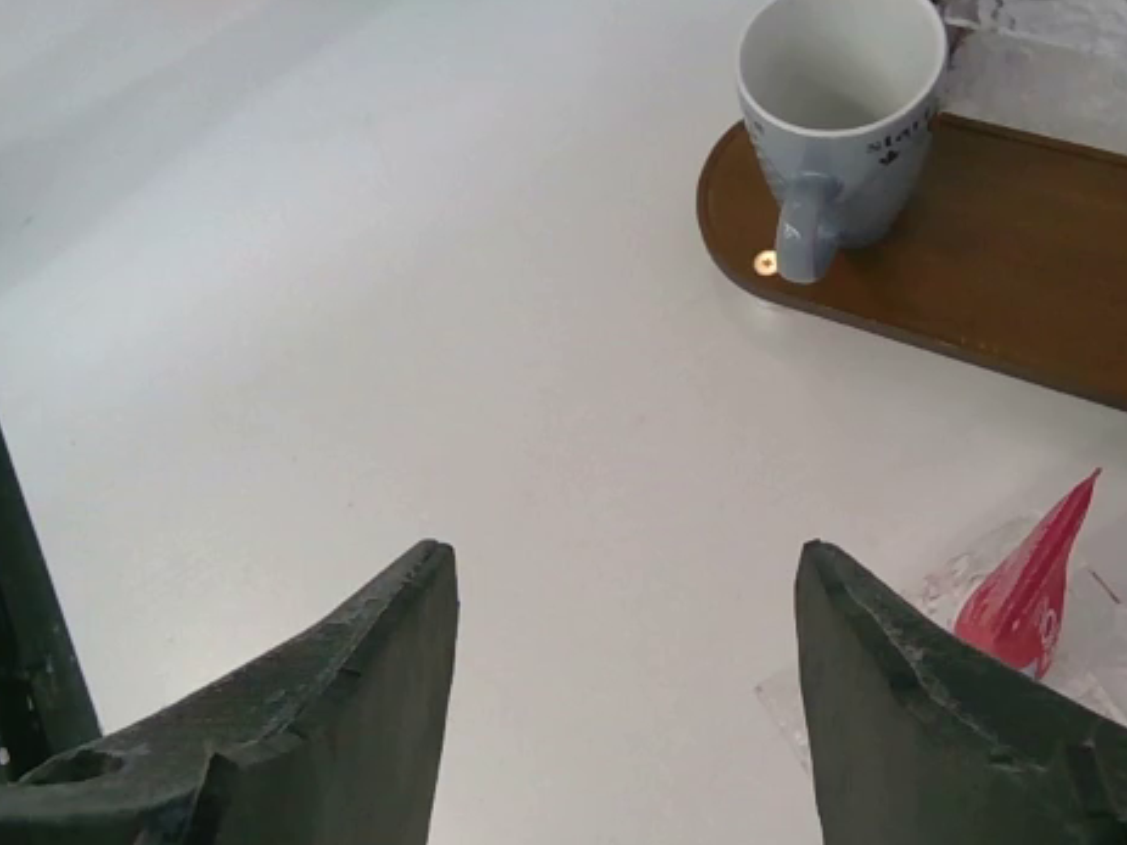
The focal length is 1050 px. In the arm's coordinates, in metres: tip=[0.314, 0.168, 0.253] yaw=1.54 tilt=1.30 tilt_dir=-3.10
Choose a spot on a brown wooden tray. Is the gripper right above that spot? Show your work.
Brown wooden tray: pixel (1091, 271)
Going straight down, the gripper lands at: (791, 753)
Gap right in the picture ≈ 0.122 m
Gap up in the picture ≈ 0.169 m
Picture right, in the arm's axes = (cos(yaw), sin(yaw)) = (cos(1.54), sin(1.54)) = (0.031, 1.000)
Picture up, in the arm's axes = (-sin(yaw), cos(yaw)) = (-1.000, 0.031)
Move = gap right · picture right + gap up · picture up = 0.122 · (0.031, 1.000) + 0.169 · (-1.000, 0.031) = (-0.165, 0.127) m
New position = tip + move = (0.314, 0.168) + (-0.165, 0.127) = (0.149, 0.295) m
Distance to move = √((-0.165)² + 0.127²) = 0.208 m
Lined up (within 0.02 m)? 0.208 ≥ 0.02, so no
